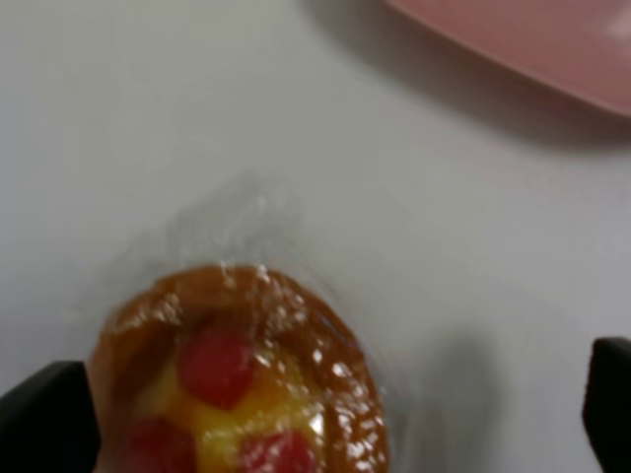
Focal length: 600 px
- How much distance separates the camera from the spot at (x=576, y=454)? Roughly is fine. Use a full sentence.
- The spot at (x=576, y=454) sits 13 centimetres from the camera.
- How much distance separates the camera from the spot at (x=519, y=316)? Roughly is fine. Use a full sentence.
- The spot at (x=519, y=316) sits 13 centimetres from the camera.
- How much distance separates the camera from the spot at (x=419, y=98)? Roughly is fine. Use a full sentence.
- The spot at (x=419, y=98) sits 15 centimetres from the camera.
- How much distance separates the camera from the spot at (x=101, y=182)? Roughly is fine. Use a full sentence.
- The spot at (x=101, y=182) sits 16 centimetres from the camera.
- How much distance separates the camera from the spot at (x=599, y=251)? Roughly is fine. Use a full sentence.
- The spot at (x=599, y=251) sits 13 centimetres from the camera.
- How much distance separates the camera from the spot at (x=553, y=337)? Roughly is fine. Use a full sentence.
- The spot at (x=553, y=337) sits 13 centimetres from the camera.
